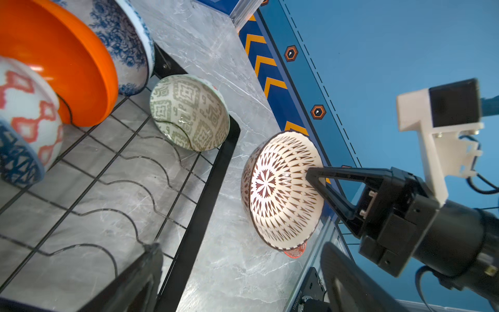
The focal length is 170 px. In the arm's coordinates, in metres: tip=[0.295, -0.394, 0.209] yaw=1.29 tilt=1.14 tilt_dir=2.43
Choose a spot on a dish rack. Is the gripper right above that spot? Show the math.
Dish rack: pixel (110, 223)
Spot straight below the gripper: (136, 256)
Offset right in the picture ~ -0.038 m
Offset up in the picture ~ 0.033 m
Picture right, in the arm's axes = (cos(yaw), sin(yaw)) = (cos(1.29), sin(1.29)) = (0.277, 0.961)
Picture up, in the arm's axes = (-sin(yaw), cos(yaw)) = (-0.961, 0.277)
Move = offset right * picture right + offset up * picture up = -0.038 * (0.277, 0.961) + 0.033 * (-0.961, 0.277) = (-0.042, -0.027) m
Target = tip + move = (0.295, -0.394) + (-0.042, -0.027) = (0.253, -0.421) m
Length of the move = sqrt((-0.042)**2 + (-0.027)**2) = 0.050 m
Lined up (within 0.02 m)? 0.050 >= 0.02, so no
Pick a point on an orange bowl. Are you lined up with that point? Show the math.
Orange bowl: pixel (45, 38)
Spot straight below the gripper: (136, 256)
Offset right in the picture ~ -0.143 m
Offset up in the picture ~ 0.166 m
Picture right, in the arm's axes = (cos(yaw), sin(yaw)) = (cos(1.29), sin(1.29)) = (0.277, 0.961)
Picture up, in the arm's axes = (-sin(yaw), cos(yaw)) = (-0.961, 0.277)
Move = offset right * picture right + offset up * picture up = -0.143 * (0.277, 0.961) + 0.166 * (-0.961, 0.277) = (-0.199, -0.091) m
Target = tip + move = (0.295, -0.394) + (-0.199, -0.091) = (0.096, -0.485) m
Length of the move = sqrt((-0.199)**2 + (-0.091)**2) = 0.219 m
Lined up (within 0.02 m)? 0.219 >= 0.02, so no
